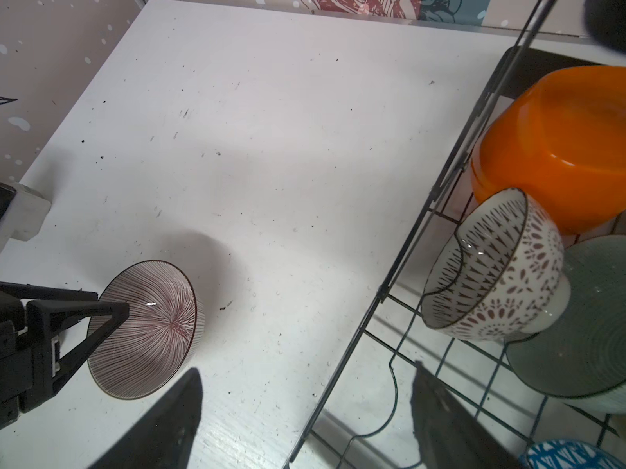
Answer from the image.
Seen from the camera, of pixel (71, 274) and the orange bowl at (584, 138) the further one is pixel (71, 274).
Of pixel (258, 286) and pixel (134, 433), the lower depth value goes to pixel (134, 433).
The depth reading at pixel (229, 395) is 267 mm.
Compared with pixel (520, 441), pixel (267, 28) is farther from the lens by 204 mm.
